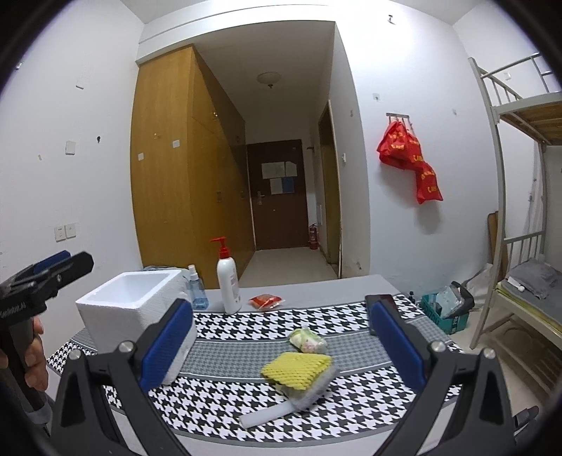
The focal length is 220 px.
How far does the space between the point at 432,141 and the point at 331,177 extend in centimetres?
162.3

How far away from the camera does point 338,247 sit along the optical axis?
2934 mm

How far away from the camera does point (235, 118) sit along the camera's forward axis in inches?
117.22

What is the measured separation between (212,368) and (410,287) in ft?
5.323

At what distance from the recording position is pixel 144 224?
60.82 inches

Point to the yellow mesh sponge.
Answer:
(297, 365)

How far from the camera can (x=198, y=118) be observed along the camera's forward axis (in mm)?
1586

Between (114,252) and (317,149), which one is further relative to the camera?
(317,149)

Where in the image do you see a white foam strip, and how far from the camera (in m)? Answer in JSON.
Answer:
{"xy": [267, 414], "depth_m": 0.223}

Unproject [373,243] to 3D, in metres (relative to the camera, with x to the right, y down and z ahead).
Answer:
(0.639, 0.036, 1.409)

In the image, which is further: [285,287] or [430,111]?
[430,111]

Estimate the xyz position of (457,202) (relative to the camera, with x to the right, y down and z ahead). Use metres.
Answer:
(1.446, -0.299, 1.317)

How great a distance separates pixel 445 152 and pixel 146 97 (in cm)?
256.6

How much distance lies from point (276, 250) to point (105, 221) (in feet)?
10.370

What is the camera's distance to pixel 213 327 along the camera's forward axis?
18.58 inches

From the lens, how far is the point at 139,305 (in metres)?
0.249

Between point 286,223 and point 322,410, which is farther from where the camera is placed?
point 286,223

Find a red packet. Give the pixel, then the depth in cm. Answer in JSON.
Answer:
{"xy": [266, 302], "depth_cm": 53.8}

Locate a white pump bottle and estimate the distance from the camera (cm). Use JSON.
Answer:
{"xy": [228, 281], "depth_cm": 51.4}

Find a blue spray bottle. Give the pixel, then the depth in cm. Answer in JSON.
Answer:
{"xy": [197, 291], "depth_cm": 55.8}

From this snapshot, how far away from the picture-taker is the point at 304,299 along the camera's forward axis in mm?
581

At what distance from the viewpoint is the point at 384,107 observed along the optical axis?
1.207 metres
